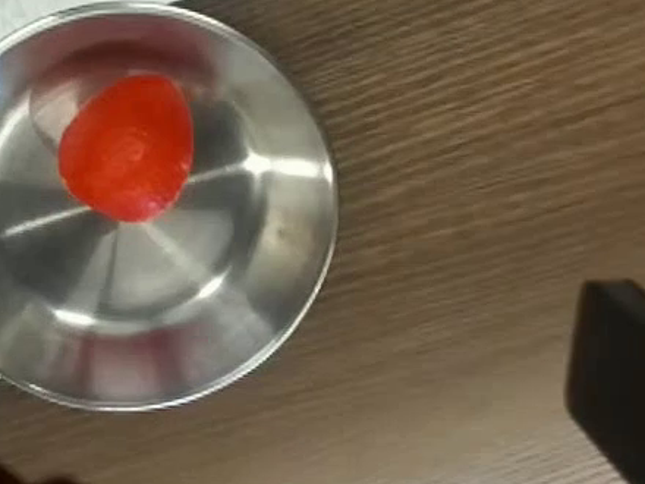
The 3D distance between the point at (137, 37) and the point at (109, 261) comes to 0.079 m.
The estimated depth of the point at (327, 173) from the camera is 0.352 m.
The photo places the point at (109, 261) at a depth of 0.364 m.
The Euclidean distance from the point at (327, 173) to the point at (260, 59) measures 0.044 m.
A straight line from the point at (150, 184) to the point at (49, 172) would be 0.039 m long.
